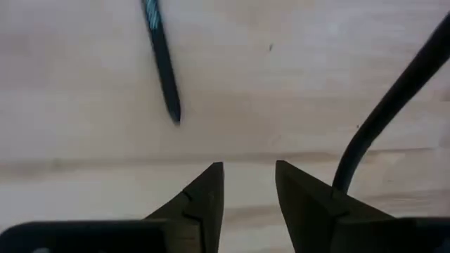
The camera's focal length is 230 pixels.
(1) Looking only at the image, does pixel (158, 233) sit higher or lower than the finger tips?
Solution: lower
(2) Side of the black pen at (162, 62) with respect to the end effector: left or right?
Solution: left
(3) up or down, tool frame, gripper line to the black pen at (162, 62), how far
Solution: up: 45 mm
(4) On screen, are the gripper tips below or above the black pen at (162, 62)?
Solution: below
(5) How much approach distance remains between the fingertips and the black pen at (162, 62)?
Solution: 60 mm
